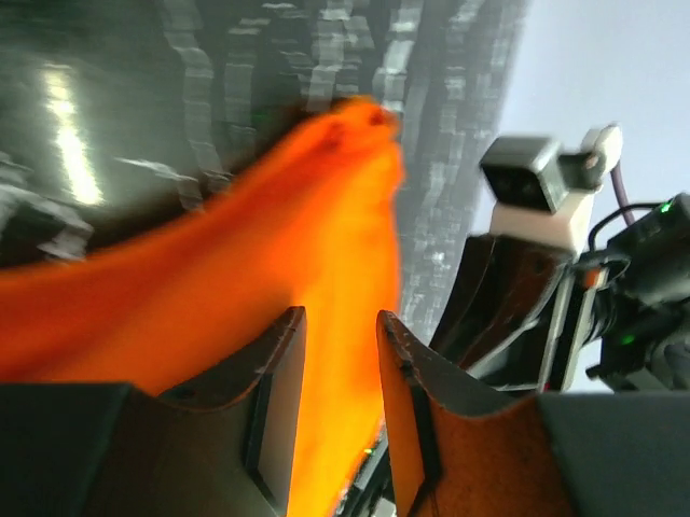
From where the picture was taken, point (446, 82) is about 300 millimeters away.
The range from the camera to point (71, 423) is 31 millimeters.
Checking point (589, 316) against point (67, 16), the farther from the camera turns out to be point (589, 316).
Relative to the camera, point (51, 357) sits at a depth of 92 millimeters.
The camera's distance to point (642, 248) comes out to 258 millimeters.
